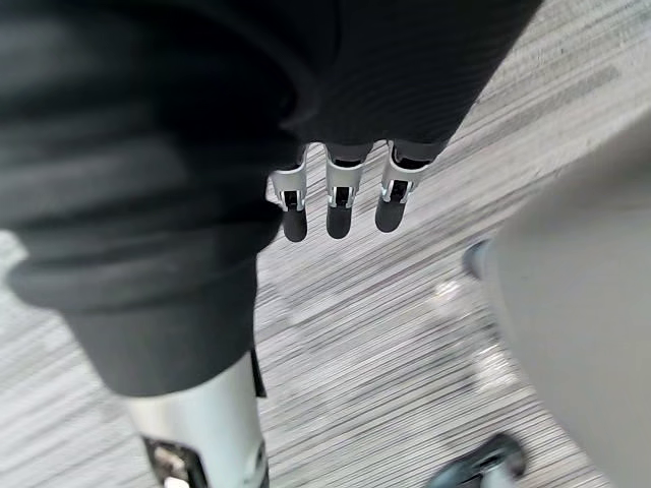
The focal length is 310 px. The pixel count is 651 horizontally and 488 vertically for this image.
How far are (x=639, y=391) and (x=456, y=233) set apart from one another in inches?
18.25

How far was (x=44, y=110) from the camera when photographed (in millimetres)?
40

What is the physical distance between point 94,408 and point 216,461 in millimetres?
755

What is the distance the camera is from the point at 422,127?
0.09 metres

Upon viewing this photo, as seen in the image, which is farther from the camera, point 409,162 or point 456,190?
point 456,190

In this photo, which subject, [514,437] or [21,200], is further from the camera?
[514,437]

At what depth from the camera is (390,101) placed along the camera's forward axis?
7.4cm

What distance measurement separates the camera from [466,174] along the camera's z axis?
549mm

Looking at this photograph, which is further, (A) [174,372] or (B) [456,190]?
(B) [456,190]

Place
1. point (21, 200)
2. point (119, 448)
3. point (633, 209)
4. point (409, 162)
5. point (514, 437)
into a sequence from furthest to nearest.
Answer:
point (119, 448), point (514, 437), point (409, 162), point (633, 209), point (21, 200)

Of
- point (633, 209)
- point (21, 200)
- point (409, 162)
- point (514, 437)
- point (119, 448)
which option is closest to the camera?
point (21, 200)

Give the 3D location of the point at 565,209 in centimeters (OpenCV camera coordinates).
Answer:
(8.5, -1.6, 10.5)

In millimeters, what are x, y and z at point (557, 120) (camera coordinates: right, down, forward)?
(423, -239, 538)

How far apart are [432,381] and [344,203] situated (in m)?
0.44

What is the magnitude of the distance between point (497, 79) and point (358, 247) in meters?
0.40

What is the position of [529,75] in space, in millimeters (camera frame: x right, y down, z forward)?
(385, -329, 556)

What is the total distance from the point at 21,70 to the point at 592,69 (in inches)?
31.17

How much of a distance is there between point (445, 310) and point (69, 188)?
551mm

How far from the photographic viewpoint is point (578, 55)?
54.6cm

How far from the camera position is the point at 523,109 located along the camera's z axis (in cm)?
55.0

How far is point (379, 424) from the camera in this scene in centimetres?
51.0

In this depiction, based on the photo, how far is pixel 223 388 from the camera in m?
0.07

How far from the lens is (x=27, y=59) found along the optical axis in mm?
36
